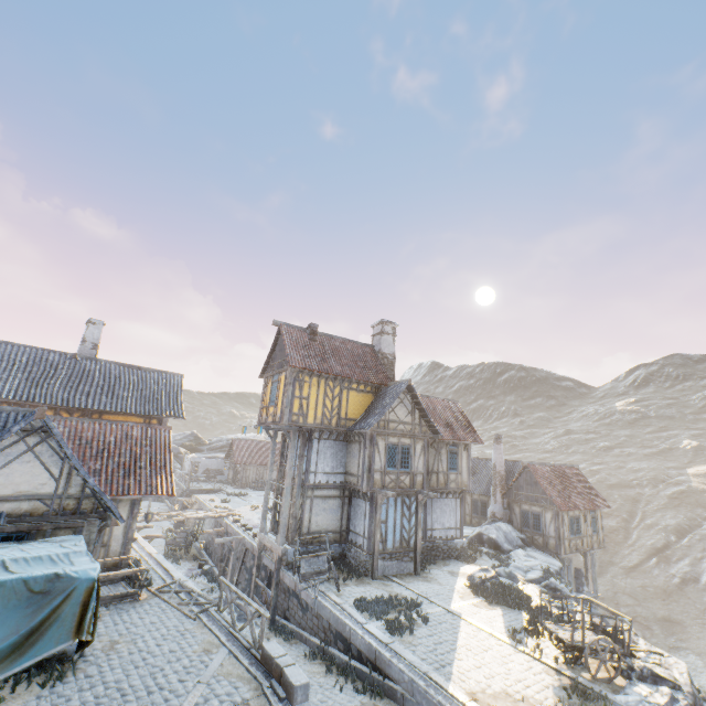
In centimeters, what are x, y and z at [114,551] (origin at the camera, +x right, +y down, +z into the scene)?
(-993, 823, 1467)

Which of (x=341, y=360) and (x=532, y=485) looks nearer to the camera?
(x=341, y=360)

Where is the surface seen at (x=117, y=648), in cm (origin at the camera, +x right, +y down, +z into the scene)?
(-677, 848, 1015)

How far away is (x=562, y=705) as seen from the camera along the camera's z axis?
9.14 metres

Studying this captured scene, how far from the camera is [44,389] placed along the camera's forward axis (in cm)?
1805

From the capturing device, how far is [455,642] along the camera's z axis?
39.2 feet

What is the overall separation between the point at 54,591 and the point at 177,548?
88.6 ft

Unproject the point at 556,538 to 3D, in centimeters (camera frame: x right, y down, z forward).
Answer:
(1436, 1311, 2491)

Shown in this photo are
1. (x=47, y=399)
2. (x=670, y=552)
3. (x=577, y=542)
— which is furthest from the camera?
(x=670, y=552)

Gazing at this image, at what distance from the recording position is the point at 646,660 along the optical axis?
1116 cm

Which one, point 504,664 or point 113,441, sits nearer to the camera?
point 504,664

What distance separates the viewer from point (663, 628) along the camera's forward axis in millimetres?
32781

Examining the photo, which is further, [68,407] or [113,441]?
[68,407]

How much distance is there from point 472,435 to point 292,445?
40.3ft

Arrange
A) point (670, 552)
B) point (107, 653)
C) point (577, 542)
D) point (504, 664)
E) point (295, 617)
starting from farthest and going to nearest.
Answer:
point (670, 552) > point (577, 542) > point (295, 617) > point (504, 664) > point (107, 653)

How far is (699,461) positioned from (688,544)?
29.2 metres

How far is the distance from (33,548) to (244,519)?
69.0 feet

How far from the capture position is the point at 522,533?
26984 millimetres

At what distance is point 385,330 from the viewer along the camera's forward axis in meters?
24.5

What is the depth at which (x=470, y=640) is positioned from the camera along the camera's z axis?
12.2m

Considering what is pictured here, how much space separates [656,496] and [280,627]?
61.3m

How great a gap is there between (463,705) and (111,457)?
15.8 m

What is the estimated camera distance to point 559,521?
2502 cm
